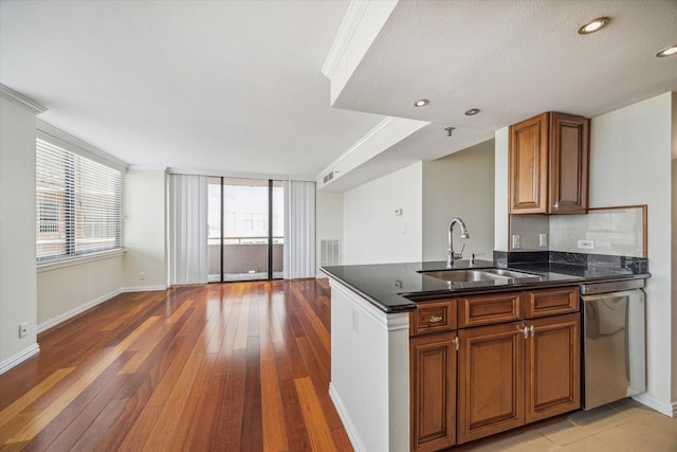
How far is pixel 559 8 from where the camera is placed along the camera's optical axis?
1039 millimetres

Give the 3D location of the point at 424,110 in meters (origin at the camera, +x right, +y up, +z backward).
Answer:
(0.62, 0.82, -1.95)

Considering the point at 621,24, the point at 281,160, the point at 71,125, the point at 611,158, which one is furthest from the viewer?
the point at 281,160

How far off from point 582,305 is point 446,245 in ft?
6.41

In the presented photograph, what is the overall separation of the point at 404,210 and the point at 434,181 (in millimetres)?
610

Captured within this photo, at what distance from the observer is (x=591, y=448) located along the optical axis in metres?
1.53

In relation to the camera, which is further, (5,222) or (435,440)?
(5,222)

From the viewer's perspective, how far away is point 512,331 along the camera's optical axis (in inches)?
61.4

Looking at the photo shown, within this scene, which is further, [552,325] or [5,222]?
[5,222]

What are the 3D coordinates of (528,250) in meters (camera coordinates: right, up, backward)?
(1.69, -0.22, -2.42)

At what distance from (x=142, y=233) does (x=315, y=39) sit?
519cm

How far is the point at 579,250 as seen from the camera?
230 centimetres

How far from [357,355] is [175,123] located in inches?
122

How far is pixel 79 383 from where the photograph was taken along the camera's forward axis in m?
2.16

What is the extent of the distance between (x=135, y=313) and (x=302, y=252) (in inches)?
130

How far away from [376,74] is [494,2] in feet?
1.96

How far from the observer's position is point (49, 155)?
10.8 ft

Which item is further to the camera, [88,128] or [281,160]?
[281,160]

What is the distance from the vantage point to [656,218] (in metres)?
1.83

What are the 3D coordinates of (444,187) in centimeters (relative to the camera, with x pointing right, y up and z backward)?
(141, 51, -361)

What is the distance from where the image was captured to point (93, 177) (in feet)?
13.9

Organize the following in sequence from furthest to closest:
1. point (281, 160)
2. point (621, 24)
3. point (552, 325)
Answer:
point (281, 160) > point (552, 325) > point (621, 24)

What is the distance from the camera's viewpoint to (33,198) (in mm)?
2641
